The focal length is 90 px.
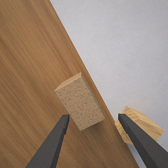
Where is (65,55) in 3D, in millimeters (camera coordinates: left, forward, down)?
(27, 139, -43)

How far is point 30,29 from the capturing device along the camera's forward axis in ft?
0.427

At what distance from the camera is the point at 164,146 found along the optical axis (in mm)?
184

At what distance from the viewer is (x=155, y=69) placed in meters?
0.148

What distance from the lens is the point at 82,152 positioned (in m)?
0.181

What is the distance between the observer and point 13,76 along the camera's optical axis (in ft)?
0.474

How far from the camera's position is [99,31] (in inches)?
5.26

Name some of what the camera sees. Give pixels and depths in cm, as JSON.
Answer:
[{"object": "box", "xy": [79, 101], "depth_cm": 10.8}, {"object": "cube", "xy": [141, 122], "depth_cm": 12.3}]

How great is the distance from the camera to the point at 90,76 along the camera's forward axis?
0.148 meters

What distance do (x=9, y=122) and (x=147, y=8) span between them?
0.907ft

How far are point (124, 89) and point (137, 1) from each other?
12.3 cm

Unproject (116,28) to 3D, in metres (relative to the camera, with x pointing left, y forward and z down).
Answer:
(-0.046, 0.133, -0.079)

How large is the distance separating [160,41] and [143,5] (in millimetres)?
56

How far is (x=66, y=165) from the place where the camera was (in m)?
0.188

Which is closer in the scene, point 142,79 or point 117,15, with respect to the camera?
point 117,15

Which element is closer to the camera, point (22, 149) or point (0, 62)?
point (0, 62)

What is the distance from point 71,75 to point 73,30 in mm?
63

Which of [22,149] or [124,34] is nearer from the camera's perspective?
[124,34]
